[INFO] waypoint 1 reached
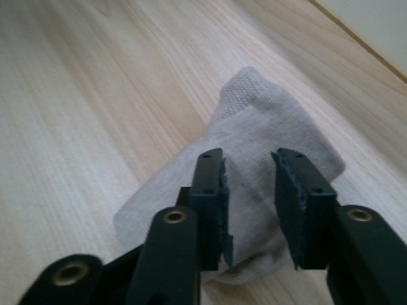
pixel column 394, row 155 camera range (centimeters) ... 12.9
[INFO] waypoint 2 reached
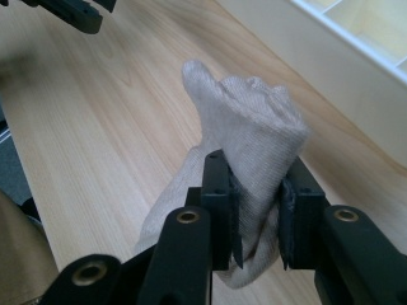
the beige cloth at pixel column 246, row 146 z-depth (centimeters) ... 8.5
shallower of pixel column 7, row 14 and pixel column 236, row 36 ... pixel column 236, row 36
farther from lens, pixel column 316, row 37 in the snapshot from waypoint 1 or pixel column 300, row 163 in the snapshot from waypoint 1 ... pixel column 316, row 37 in the snapshot from waypoint 1
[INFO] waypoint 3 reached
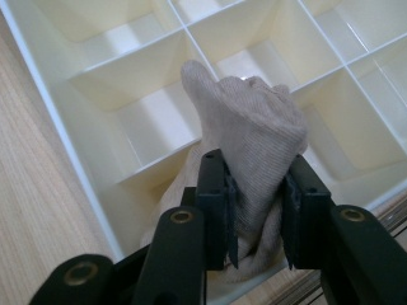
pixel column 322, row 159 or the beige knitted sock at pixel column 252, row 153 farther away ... pixel column 322, row 159
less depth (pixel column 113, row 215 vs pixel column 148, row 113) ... pixel column 113, row 215
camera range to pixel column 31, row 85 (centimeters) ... 19.2
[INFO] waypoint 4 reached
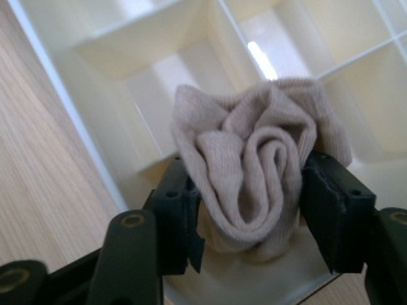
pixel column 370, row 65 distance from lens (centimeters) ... 13.5
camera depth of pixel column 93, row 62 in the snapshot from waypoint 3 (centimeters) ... 19.2
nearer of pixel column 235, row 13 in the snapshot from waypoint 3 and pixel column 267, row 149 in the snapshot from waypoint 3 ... pixel column 267, row 149 in the snapshot from waypoint 3
